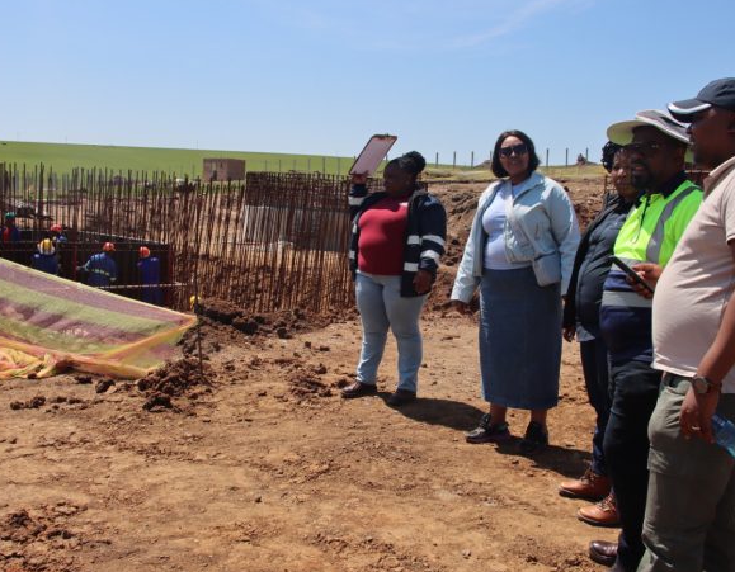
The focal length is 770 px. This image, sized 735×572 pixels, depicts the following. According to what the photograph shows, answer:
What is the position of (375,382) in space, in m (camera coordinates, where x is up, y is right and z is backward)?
(-0.68, 0.05, -5.46)

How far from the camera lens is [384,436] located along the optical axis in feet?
14.9

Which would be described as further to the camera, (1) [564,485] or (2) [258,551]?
(1) [564,485]

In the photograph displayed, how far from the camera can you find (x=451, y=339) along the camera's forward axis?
785 centimetres

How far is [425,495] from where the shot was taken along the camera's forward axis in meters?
3.72

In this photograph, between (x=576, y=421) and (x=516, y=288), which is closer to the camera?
(x=516, y=288)

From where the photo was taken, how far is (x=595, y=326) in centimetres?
332

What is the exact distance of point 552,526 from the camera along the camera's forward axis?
339 cm

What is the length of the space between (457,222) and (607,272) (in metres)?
12.1

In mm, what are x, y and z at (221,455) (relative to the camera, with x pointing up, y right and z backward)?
(-934, -802, -4256)

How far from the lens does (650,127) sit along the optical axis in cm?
285

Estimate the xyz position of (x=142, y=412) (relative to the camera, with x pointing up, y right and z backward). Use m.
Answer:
(-0.81, -1.43, -4.93)

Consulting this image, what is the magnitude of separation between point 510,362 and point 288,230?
217 inches

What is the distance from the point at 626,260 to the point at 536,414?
65.7 inches

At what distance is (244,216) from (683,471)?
8931mm

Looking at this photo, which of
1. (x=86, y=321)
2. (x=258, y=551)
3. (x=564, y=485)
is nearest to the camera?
(x=258, y=551)

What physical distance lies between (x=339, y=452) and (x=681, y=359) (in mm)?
2436

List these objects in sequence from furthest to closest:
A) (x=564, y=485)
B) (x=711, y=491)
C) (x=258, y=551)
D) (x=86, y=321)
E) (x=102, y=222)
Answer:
(x=102, y=222), (x=86, y=321), (x=564, y=485), (x=258, y=551), (x=711, y=491)

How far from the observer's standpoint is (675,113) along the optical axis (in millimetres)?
2218

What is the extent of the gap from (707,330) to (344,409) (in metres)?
3.26

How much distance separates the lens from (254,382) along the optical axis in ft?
18.7

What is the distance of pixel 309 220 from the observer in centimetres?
949
